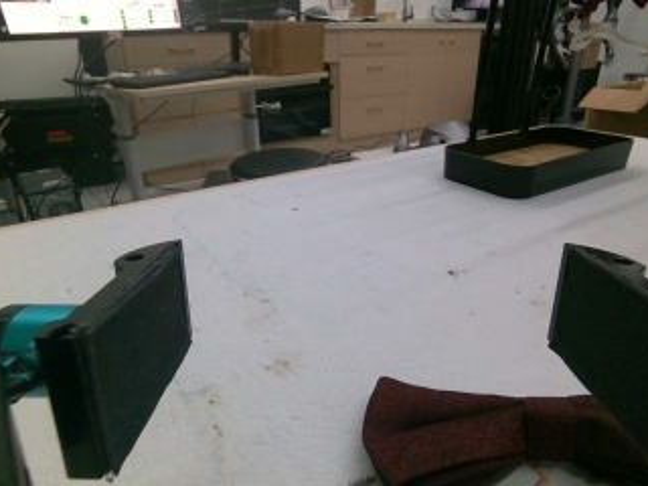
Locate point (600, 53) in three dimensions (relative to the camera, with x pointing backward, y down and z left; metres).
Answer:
(-3.058, -1.333, -1.944)

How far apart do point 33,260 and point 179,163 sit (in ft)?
5.566

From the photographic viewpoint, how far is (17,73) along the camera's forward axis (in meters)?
2.600

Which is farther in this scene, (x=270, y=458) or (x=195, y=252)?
(x=195, y=252)

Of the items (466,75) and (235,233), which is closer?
(235,233)

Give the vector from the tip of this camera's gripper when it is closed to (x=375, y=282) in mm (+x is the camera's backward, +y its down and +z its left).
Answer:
(-151, 16, -21)

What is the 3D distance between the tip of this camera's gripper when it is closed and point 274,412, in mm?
92

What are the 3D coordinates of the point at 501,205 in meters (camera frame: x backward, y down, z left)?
(-0.375, -0.032, -0.152)

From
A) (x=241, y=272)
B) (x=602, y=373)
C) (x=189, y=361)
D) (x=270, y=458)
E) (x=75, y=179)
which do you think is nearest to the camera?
(x=602, y=373)

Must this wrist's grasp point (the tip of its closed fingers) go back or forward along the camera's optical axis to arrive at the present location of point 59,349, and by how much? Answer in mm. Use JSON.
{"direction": "back", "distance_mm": 55}

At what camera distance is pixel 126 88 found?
1.356 m

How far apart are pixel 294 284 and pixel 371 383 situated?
0.305ft

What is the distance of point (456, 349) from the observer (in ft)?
0.677

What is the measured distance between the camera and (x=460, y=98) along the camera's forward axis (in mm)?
3476

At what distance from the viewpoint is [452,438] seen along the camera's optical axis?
14.0 centimetres

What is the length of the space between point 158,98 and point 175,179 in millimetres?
950

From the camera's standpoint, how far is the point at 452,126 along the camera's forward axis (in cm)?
250.2

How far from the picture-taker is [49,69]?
2676mm

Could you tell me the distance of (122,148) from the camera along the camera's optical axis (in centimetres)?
170.2

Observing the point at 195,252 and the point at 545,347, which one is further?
the point at 195,252

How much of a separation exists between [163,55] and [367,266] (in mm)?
2390

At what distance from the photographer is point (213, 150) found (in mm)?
2010

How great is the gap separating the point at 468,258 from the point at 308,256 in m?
0.106

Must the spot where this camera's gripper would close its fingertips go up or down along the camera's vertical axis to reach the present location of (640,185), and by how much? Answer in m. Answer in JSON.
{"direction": "up", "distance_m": 0.062}

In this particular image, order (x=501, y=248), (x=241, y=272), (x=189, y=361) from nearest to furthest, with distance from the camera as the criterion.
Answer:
(x=189, y=361) → (x=241, y=272) → (x=501, y=248)

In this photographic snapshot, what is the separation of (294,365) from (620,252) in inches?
9.35

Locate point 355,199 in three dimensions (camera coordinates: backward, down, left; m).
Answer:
(-0.397, -0.039, -0.028)
